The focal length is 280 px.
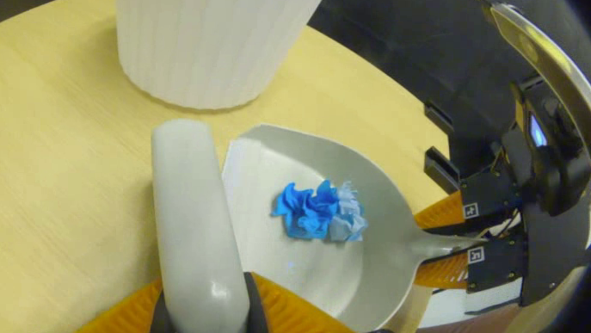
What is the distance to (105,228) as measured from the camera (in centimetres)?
17.7

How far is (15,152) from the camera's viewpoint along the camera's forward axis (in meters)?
0.153

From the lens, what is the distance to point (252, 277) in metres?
0.139

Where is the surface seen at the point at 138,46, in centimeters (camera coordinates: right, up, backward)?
(-13.4, 12.6, -19.6)

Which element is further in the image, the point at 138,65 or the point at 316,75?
the point at 316,75

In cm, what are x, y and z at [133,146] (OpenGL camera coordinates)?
(-15.1, 2.1, -22.6)

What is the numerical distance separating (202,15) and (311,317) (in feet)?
0.721

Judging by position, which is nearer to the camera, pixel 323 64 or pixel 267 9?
pixel 267 9

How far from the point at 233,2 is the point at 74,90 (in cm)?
21.0

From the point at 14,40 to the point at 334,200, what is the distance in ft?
1.586

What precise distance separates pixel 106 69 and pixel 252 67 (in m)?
0.184

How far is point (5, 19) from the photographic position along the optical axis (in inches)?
6.94

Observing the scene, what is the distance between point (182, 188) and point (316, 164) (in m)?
0.188

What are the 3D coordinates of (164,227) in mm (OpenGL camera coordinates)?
(-61, -34, -118)

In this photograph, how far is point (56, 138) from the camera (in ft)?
0.604

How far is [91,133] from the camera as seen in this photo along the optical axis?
0.207m

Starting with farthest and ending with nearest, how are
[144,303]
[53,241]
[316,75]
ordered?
[316,75], [53,241], [144,303]

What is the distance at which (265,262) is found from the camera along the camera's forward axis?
0.738ft

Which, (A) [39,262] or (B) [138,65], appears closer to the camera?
(A) [39,262]

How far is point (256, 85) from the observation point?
0.275 metres

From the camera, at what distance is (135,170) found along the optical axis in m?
0.215

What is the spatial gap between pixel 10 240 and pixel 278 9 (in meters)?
0.304

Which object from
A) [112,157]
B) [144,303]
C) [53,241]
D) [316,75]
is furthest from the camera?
[316,75]
